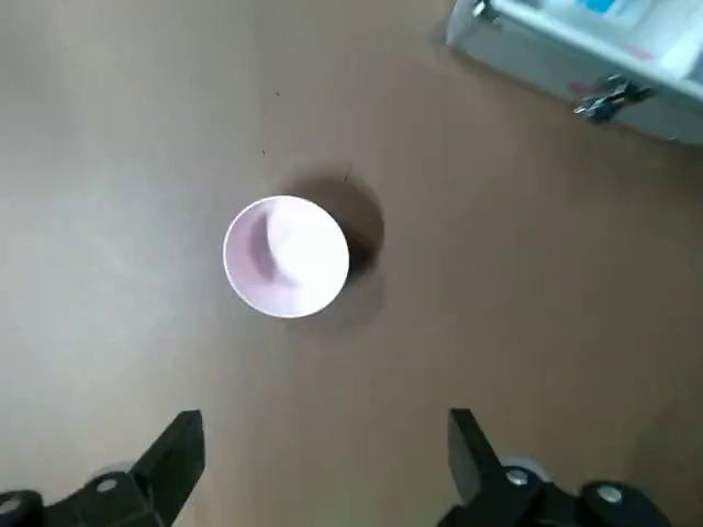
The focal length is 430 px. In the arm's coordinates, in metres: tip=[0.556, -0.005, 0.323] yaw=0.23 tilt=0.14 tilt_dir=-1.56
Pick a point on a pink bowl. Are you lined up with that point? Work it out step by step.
Pink bowl: at (283, 247)
Spot straight below the gripper: (355, 242)
Error right in the image ≈ -0.078 m
Error up in the image ≈ -0.005 m
Image right, in the arm's axes = (cos(yaw), sin(yaw)) = (cos(0.23), sin(0.23)) = (0.974, 0.228)
Image up, in the arm's axes = (-sin(yaw), cos(yaw)) = (-0.228, 0.974)
Move = error right × image right + error up × image up = -0.078 × (0.974, 0.228) + (-0.005) × (-0.228, 0.974) = (-0.075, -0.023) m
Goal = tip + move = (0.556, -0.005) + (-0.075, -0.023) = (0.481, -0.028) m
Distance to move = √((-0.075)² + (-0.023)²) = 0.078 m
Lined up (within 0.02 m)? 0.078 ≥ 0.02, so no
